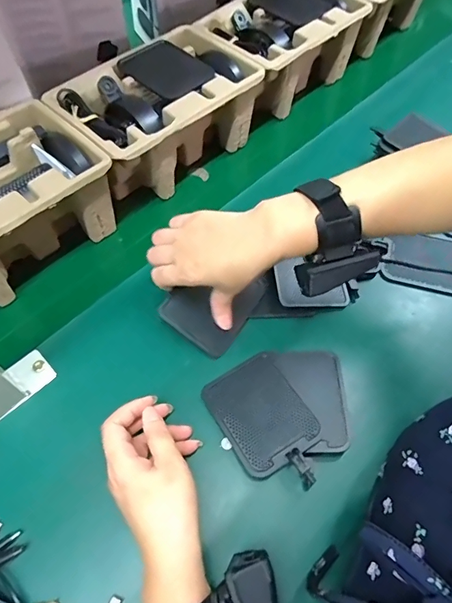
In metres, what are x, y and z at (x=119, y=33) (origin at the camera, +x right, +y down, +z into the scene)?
(-0.142, -0.358, 0.563)

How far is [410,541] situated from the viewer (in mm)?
219

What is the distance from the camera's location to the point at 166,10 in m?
0.626

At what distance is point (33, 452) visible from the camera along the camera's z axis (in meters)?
0.380

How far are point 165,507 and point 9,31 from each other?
575mm

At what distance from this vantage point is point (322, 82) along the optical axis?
2.258 feet

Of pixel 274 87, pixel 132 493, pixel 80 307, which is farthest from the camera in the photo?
pixel 274 87

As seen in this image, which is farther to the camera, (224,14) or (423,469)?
(224,14)

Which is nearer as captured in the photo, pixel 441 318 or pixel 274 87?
pixel 441 318

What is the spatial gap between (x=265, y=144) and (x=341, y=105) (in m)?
0.194

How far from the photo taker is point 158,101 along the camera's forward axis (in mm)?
486

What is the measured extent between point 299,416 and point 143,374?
0.172 metres

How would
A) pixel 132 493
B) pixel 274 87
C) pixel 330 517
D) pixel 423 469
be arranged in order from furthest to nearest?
pixel 274 87 > pixel 330 517 > pixel 132 493 > pixel 423 469

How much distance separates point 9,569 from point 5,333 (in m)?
0.238

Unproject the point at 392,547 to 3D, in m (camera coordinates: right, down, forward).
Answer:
(0.083, 0.123, 0.211)

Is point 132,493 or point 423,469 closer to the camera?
point 423,469

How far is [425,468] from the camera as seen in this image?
0.232m

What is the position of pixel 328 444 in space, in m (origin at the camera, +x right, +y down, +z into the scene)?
(0.089, 0.124, 0.367)

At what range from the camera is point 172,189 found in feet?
1.749

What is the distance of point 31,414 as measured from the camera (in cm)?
39.3

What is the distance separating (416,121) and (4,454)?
0.601m

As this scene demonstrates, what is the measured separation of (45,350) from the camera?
0.419m

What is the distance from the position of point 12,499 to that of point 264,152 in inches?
20.98
